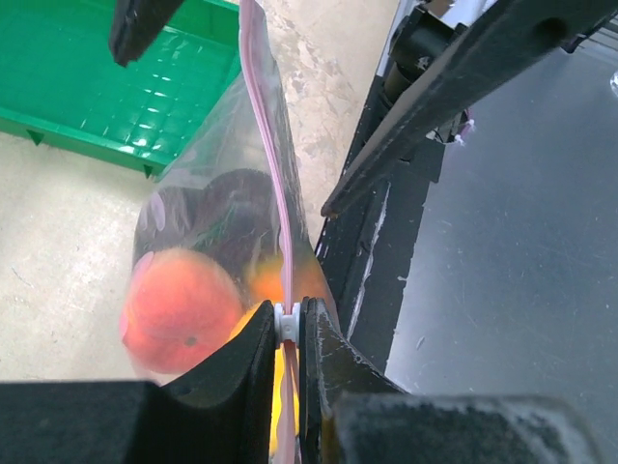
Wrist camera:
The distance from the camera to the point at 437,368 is 45.1 centimetres.
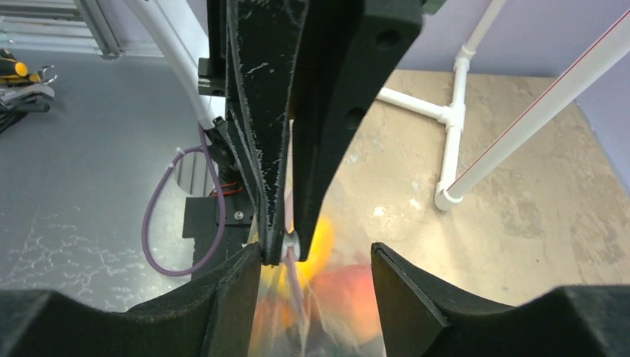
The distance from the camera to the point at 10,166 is 48.9 centimetres.
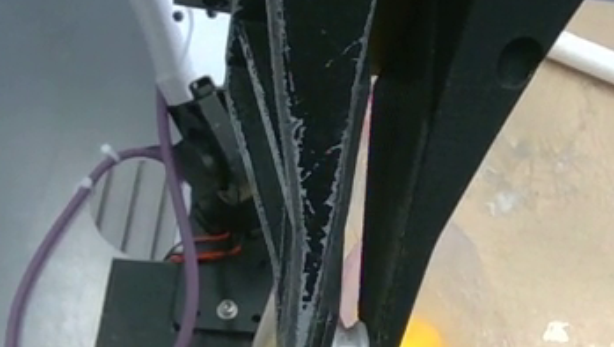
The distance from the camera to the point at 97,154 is 57.8 centimetres.
